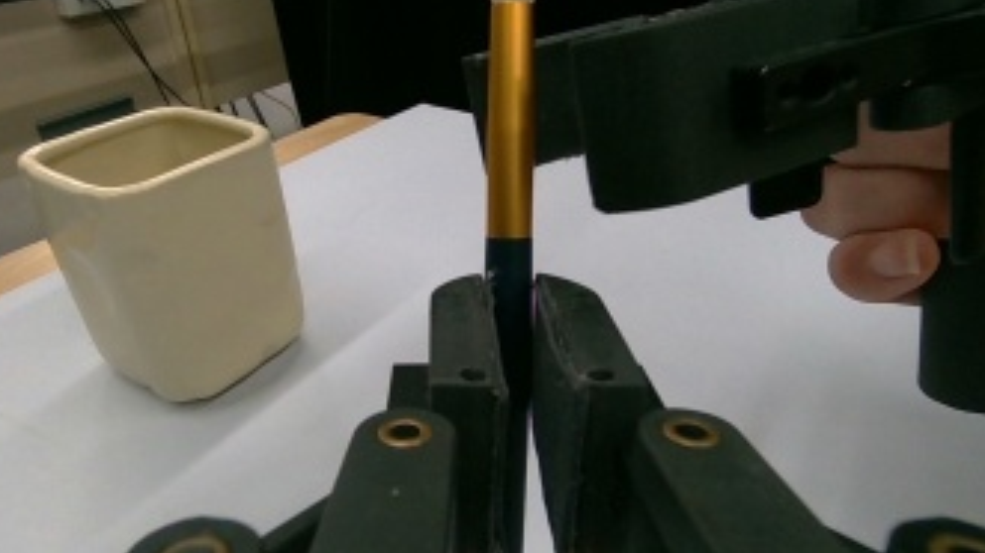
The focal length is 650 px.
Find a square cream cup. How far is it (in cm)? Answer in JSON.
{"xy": [171, 248], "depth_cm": 24.4}
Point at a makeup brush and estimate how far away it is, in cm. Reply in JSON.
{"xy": [510, 132], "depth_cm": 9.1}
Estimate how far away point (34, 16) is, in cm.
123.3
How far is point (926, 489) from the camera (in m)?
0.233
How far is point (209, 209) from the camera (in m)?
0.253
